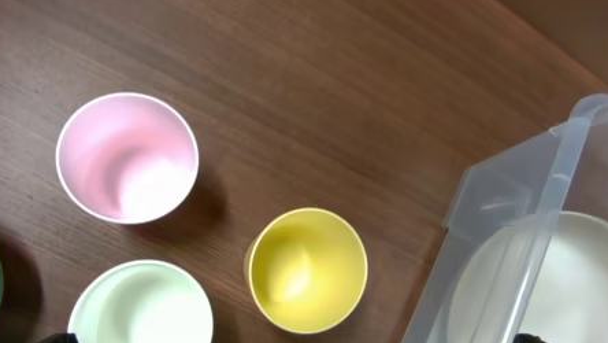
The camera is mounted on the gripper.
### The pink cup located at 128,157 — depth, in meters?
~0.329 m

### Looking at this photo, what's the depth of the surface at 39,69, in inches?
~12.9 in

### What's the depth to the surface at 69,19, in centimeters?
~34.1 cm

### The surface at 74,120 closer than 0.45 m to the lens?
yes

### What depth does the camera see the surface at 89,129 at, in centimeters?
~27.1 cm

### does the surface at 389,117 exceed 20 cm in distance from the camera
yes

